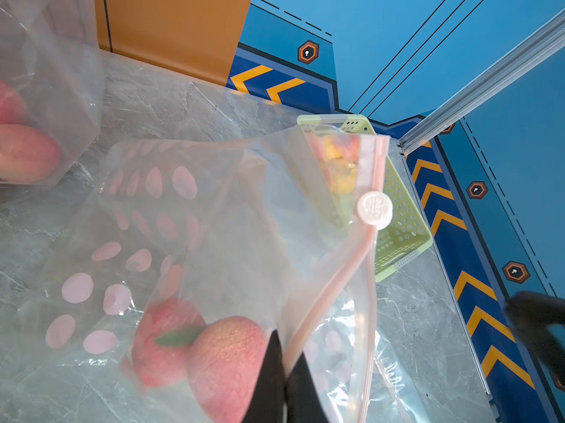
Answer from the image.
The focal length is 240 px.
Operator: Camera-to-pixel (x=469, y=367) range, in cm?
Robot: 50.3
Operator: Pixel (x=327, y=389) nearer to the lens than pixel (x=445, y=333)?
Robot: Yes.
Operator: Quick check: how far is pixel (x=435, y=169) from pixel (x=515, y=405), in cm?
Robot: 55.0
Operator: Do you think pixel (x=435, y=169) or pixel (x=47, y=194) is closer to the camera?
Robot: pixel (x=47, y=194)
